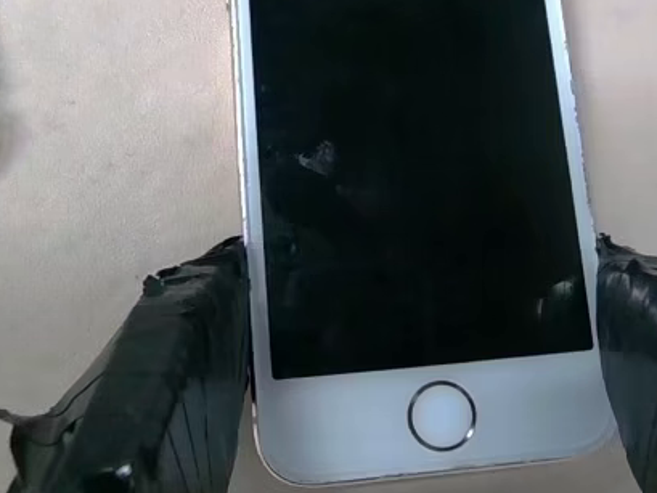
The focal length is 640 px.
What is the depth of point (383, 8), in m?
0.104
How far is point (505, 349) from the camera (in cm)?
9.7
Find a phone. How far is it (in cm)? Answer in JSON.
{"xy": [405, 111], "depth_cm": 10.2}
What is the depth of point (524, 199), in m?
0.102
